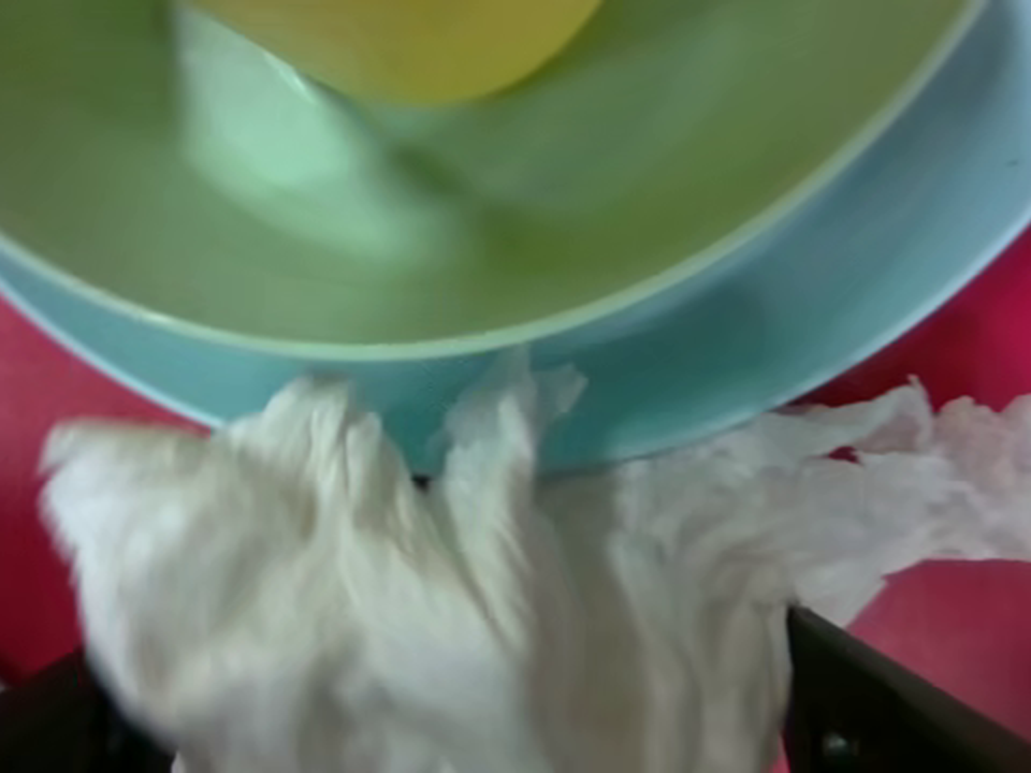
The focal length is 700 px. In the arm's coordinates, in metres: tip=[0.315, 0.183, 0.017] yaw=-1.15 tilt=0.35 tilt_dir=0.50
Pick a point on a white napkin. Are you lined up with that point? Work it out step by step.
White napkin: pixel (492, 623)
Where the gripper would land: (477, 639)
Error right in the image ≈ 0.002 m
Error up in the image ≈ 0.013 m
Image right, in the arm's axes = (cos(yaw), sin(yaw)) = (cos(-1.15), sin(-1.15)) = (0.408, -0.913)
Image up, in the arm's axes = (-sin(yaw), cos(yaw)) = (0.913, 0.408)
Move = error right × image right + error up × image up = 0.002 × (0.408, -0.913) + 0.013 × (0.913, 0.408) = (0.013, 0.003) m
Goal = tip + move = (0.315, 0.183) + (0.013, 0.003) = (0.328, 0.186) m
Distance to move = √(0.013² + 0.003²) = 0.013 m
Lined up (within 0.02 m)? 0.013 < 0.02, so yes
